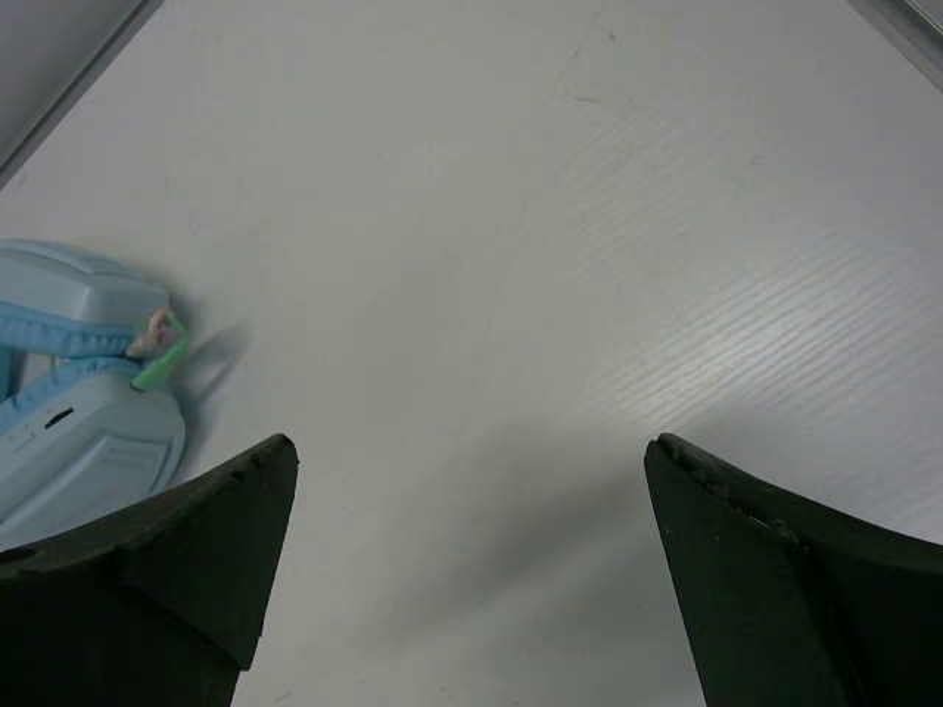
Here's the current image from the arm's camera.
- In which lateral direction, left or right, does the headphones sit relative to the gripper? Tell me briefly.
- Confirmed: left.
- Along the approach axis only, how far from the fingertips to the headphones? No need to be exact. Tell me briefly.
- 8 cm in the pointing direction.
